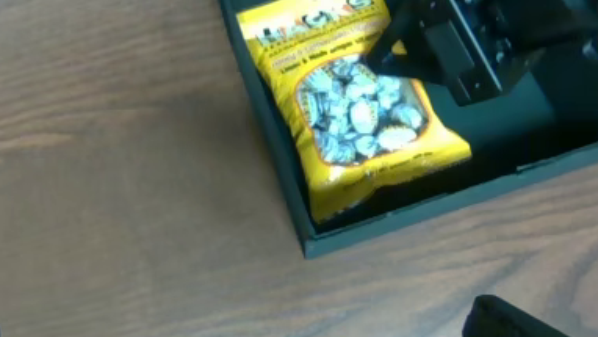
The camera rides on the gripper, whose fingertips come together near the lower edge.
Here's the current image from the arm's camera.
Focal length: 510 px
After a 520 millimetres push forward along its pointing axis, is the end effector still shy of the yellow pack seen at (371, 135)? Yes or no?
no

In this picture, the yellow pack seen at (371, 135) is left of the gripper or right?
right

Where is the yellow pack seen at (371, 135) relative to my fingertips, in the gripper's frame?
right 97 millimetres; down 72 millimetres; forward 234 millimetres

